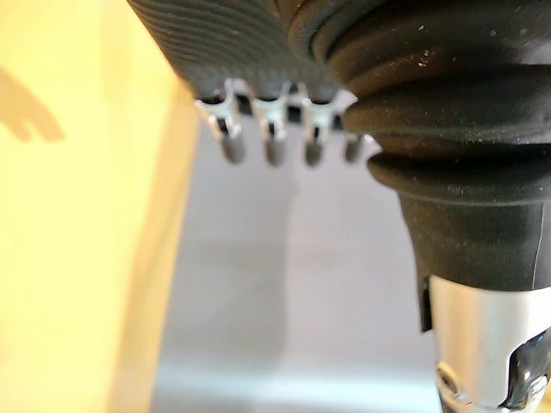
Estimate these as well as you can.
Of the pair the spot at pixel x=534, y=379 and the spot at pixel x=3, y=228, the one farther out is the spot at pixel x=3, y=228.
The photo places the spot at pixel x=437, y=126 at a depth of 4.9 cm.
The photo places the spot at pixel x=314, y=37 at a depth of 6.4 cm.
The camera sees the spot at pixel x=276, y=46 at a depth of 7.8 cm.
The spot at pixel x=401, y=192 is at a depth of 6.3 cm.
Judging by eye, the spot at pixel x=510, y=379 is 6.1 cm from the camera.
